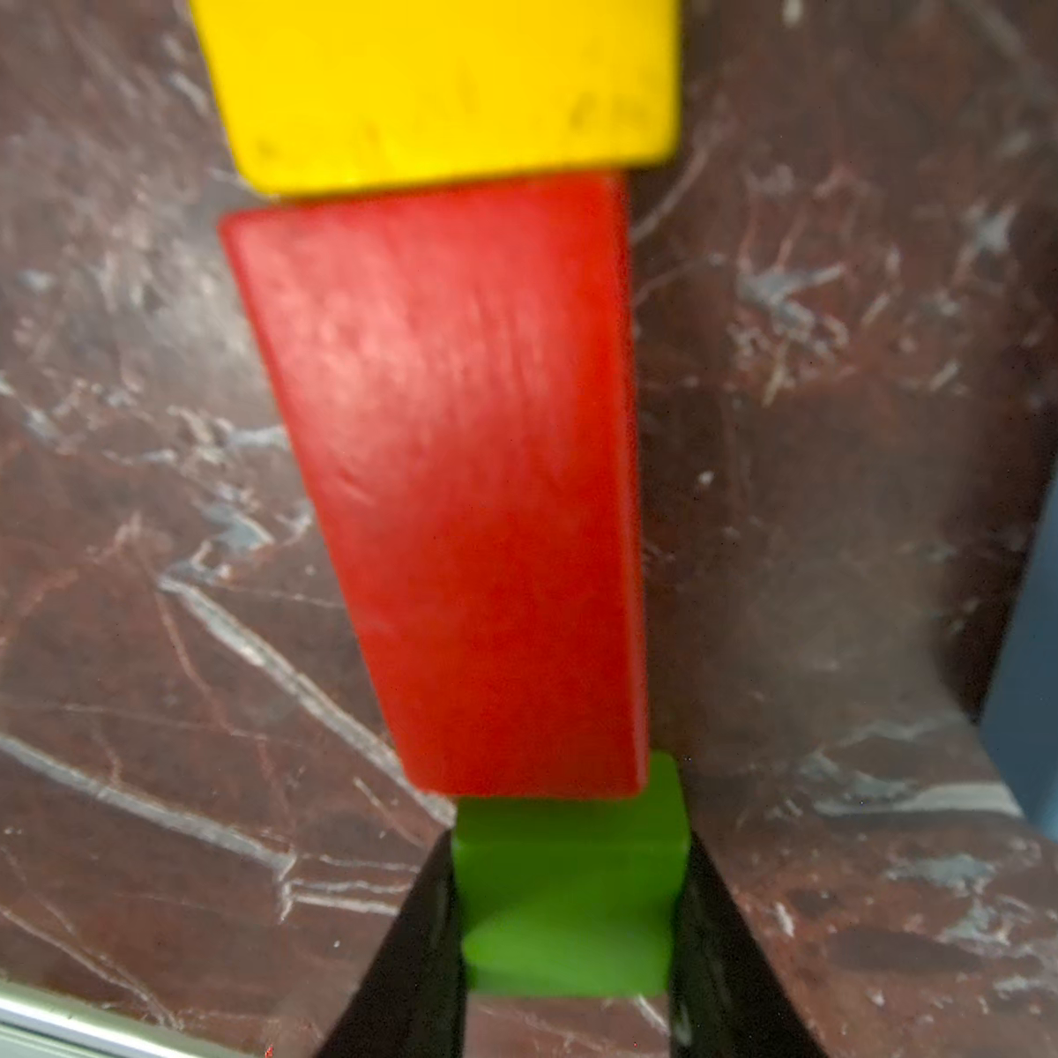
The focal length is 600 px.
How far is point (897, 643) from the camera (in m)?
0.074
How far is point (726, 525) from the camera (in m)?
0.068
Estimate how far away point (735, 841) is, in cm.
9.7
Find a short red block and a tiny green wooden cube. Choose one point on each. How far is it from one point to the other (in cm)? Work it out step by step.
Short red block: at (464, 478), depth ≈ 5.0 cm
Tiny green wooden cube: at (570, 880), depth ≈ 7.7 cm
Difference in the image plane ≈ 4.8 cm
Depth difference = 7.7 − 5.0 = 2.7 cm
Straight-line distance = √(difference in the image plane² + depth difference²) = √(4.8² + 2.7²) = 5.5 cm
